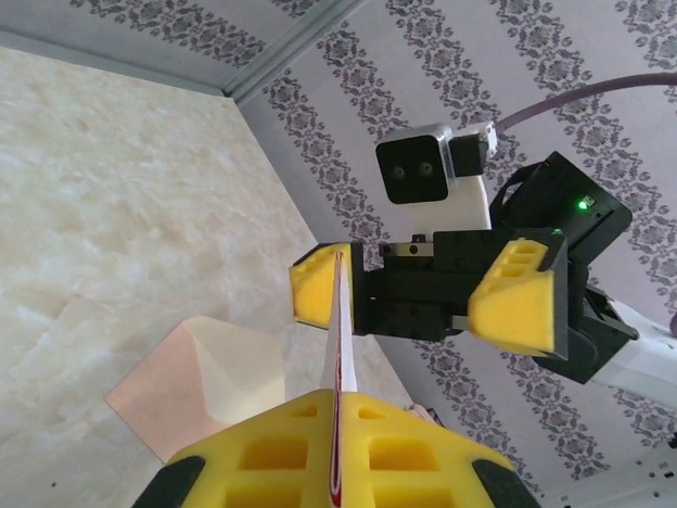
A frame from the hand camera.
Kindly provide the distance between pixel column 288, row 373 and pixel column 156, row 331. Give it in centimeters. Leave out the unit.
18.4
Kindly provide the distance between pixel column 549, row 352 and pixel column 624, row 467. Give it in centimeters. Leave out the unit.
39.3
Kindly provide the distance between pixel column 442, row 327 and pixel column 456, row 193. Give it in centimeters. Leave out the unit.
8.1
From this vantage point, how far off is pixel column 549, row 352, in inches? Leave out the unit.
7.0
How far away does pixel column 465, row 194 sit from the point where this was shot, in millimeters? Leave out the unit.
255
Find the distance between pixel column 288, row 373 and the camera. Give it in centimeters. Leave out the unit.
51.8
